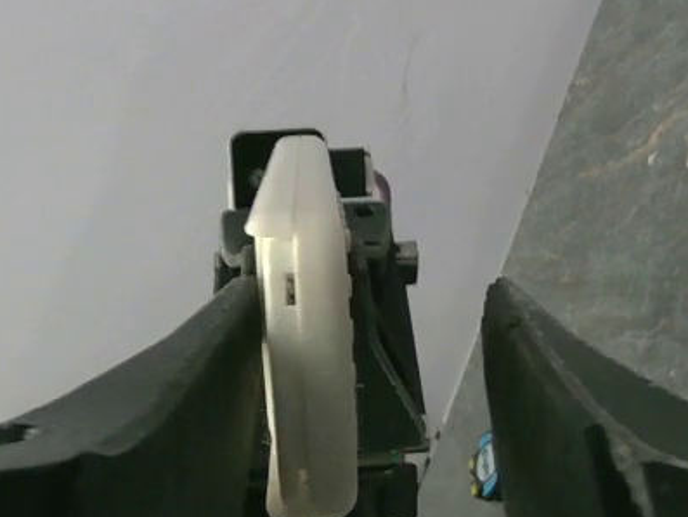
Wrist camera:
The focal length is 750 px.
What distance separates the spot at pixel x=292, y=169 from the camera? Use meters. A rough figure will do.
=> Around 0.17 meters
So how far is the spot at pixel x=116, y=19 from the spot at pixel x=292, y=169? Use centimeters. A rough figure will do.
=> Around 63 centimeters
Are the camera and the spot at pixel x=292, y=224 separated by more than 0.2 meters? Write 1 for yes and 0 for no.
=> 0
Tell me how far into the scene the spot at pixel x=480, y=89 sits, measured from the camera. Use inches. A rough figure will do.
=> Around 32 inches
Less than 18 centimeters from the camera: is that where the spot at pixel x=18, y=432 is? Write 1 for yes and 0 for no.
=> 1
